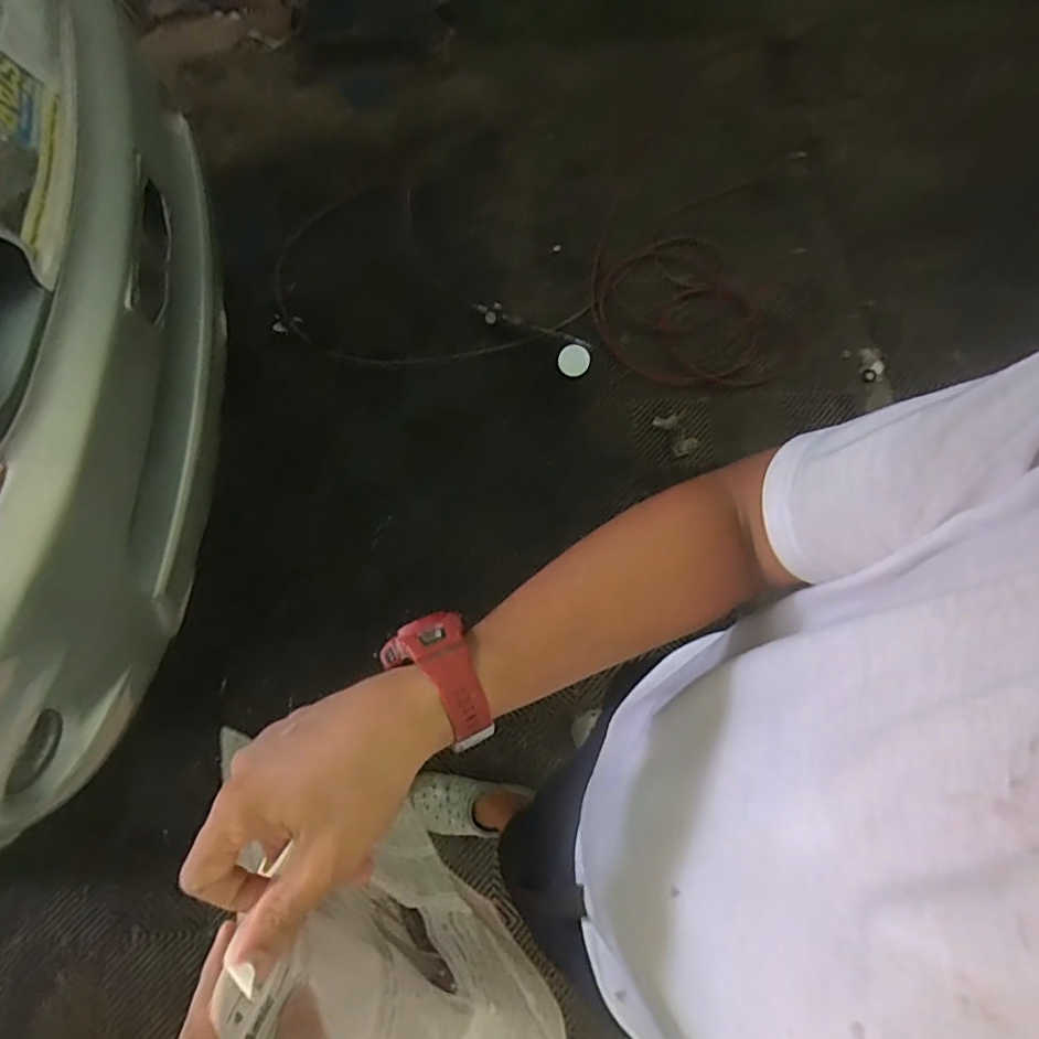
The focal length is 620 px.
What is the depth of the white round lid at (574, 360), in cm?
156.2
